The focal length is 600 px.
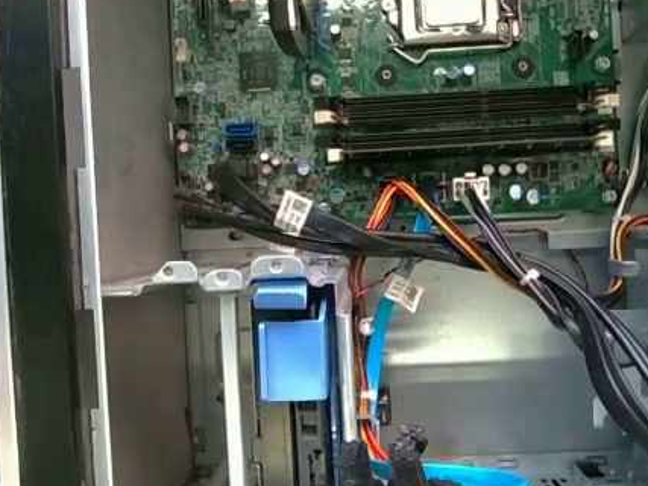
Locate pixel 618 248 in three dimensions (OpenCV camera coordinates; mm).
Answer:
(152, 3, 303)

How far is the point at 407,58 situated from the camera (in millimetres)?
328

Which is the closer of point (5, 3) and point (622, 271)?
point (5, 3)

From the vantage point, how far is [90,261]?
0.629 feet

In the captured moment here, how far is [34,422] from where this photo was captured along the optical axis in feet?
0.616

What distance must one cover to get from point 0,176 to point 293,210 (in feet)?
0.387

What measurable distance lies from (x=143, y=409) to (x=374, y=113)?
0.618ft

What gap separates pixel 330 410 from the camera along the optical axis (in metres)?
0.206

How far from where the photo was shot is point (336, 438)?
205 millimetres

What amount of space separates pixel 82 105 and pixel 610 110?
268mm

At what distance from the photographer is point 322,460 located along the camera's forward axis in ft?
0.670

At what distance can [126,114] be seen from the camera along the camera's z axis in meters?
0.270

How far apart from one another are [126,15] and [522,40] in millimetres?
206

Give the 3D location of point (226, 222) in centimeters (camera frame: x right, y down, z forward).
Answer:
(-4.6, -1.0, 28.8)

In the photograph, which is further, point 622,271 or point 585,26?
point 585,26

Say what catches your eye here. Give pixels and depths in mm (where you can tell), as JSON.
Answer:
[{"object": "disk", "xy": [290, 348], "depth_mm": 199}, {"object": "blue cable", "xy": [465, 480]}]

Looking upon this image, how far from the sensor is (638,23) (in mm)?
309

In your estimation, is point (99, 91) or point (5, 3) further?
point (99, 91)
